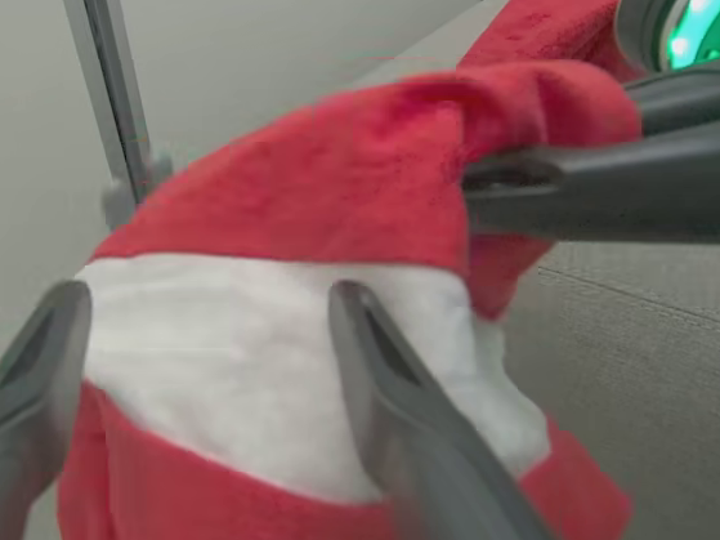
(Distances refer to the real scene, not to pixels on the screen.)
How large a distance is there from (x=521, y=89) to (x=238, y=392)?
0.219 ft

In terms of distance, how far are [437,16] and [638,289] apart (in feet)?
3.632

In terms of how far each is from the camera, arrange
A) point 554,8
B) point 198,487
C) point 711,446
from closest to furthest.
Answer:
1. point 198,487
2. point 711,446
3. point 554,8

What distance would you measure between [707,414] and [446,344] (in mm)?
311

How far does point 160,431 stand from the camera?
0.101m

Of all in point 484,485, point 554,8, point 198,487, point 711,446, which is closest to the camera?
point 484,485

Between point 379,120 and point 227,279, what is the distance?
37mm

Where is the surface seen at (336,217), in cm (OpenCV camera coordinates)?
(-0.4, -0.9, 10.7)

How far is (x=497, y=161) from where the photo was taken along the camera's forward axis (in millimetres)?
104

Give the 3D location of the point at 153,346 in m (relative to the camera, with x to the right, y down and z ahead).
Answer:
(-0.036, 0.013, 0.107)

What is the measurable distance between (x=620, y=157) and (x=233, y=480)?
0.244 feet

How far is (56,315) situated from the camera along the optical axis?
3.48 inches

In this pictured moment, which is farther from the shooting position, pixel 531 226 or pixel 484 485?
pixel 531 226

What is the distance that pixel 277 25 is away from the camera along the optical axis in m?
0.914

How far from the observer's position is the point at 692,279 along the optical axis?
374 millimetres

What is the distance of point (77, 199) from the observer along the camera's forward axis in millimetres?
690

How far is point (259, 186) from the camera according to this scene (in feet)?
0.357

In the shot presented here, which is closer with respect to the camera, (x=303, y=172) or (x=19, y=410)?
(x=19, y=410)

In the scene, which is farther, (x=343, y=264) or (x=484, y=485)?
(x=343, y=264)

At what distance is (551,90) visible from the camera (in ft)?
0.361

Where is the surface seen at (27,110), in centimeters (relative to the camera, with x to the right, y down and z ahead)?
(-34.2, -16.8, 60.0)

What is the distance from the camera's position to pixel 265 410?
10.2 centimetres

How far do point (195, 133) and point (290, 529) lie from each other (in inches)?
31.46
